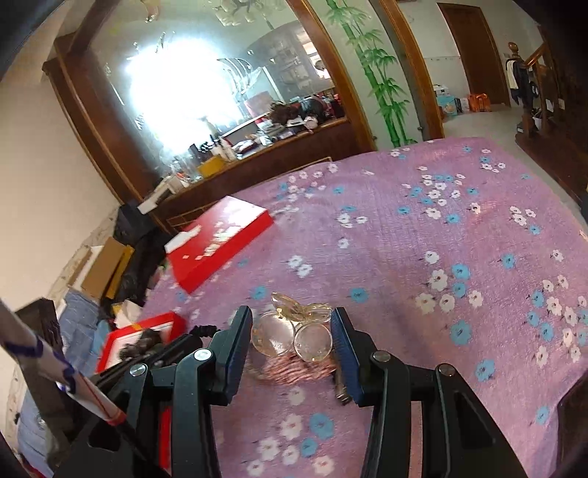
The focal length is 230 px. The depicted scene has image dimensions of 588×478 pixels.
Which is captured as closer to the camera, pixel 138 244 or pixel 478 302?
pixel 478 302

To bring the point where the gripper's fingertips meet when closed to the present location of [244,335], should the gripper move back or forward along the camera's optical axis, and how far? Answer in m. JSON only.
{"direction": "back", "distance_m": 0.030}

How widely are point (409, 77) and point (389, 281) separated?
0.728 metres

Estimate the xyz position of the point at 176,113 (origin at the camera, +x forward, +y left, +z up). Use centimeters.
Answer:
(87.5, 57.8, 71.7)

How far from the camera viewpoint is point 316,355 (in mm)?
129

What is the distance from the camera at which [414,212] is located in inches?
12.11

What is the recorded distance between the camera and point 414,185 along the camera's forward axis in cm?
35.4

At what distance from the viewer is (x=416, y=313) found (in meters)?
0.203

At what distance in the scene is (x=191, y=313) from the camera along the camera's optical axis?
14.55 inches

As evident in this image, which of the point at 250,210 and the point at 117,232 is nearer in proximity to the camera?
the point at 250,210

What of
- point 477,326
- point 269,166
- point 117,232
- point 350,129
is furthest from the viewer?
point 117,232

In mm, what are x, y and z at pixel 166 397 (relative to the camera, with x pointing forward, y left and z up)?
(62, 46, -53)

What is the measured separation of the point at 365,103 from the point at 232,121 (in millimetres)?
572

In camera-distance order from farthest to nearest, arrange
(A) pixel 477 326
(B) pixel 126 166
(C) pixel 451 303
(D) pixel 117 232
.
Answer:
(D) pixel 117 232 > (B) pixel 126 166 > (C) pixel 451 303 > (A) pixel 477 326

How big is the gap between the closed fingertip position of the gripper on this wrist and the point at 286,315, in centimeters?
0.6

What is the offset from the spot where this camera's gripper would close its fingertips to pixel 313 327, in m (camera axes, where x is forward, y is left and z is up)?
(0.001, -0.013, -0.008)

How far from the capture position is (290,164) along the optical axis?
713mm

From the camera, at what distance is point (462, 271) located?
8.07 inches

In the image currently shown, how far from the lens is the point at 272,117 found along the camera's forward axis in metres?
0.696

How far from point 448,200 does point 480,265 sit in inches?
5.52

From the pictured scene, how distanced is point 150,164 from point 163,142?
0.209m

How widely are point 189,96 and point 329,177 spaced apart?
2.825 feet

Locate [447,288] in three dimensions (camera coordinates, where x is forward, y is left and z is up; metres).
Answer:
(0.202, -0.173, -0.038)

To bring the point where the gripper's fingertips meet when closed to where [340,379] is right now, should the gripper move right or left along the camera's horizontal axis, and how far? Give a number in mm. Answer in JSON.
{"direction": "right", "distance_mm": 47}

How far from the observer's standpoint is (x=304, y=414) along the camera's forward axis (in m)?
0.177

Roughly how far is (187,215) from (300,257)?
0.890 metres

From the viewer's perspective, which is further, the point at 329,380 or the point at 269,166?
the point at 269,166
